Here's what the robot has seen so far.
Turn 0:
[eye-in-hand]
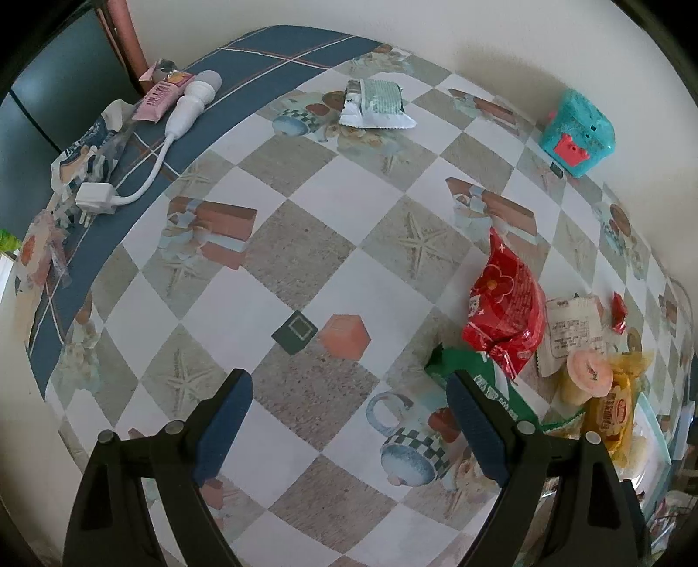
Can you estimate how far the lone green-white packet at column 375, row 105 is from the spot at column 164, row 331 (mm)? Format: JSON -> {"answer_mm": 253}
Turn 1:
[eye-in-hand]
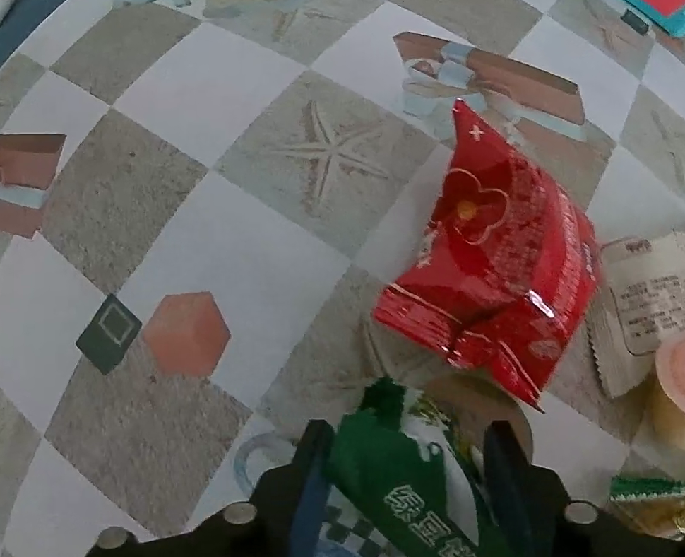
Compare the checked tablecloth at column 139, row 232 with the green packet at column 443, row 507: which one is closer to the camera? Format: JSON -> {"answer": "green packet"}
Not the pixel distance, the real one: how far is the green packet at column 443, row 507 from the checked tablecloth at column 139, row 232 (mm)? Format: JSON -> {"answer_mm": 138}
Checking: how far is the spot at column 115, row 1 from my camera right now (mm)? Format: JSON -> {"answer_mm": 186}
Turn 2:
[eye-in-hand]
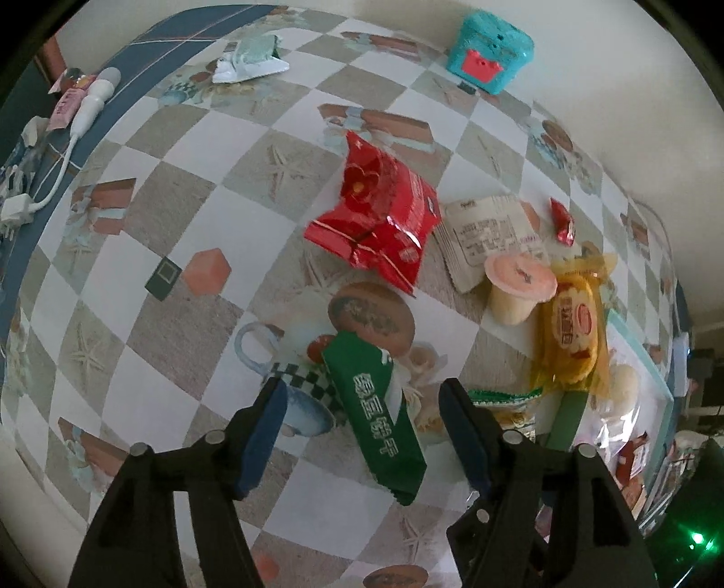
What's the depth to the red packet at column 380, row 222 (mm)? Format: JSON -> {"answer_mm": 125}
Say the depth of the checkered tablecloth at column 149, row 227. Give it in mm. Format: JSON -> {"answer_mm": 143}
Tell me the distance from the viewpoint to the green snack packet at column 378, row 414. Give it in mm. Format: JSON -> {"answer_mm": 110}
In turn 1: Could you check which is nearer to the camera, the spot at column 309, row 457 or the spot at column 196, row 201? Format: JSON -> {"answer": "spot at column 309, row 457"}
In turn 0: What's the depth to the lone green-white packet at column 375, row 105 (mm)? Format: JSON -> {"answer_mm": 190}
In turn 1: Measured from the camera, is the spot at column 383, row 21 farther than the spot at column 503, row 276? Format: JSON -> {"answer": true}
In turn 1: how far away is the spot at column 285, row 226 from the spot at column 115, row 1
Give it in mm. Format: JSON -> {"answer_mm": 185}
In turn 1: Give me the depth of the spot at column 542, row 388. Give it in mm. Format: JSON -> {"answer_mm": 130}
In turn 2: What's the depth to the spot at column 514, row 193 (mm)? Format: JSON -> {"answer_mm": 196}
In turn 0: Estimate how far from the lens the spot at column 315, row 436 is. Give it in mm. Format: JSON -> {"answer_mm": 152}
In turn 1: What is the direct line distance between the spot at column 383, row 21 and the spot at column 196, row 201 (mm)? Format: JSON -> {"answer_mm": 120}
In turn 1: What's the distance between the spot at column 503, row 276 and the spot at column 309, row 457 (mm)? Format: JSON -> {"answer_mm": 69}
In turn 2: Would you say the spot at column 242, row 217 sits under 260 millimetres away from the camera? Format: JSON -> {"answer": true}
